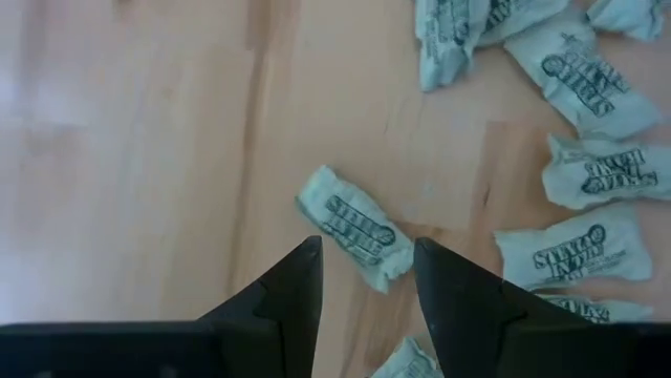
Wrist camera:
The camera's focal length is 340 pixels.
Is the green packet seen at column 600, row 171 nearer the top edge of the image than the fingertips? yes
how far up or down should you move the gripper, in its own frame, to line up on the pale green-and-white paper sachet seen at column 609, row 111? up: 4.1cm
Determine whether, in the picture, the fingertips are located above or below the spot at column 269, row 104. below
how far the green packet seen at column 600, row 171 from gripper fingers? 10.1cm
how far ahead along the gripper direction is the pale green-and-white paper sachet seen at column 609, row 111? 3.8cm
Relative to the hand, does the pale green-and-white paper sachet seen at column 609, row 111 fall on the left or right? right
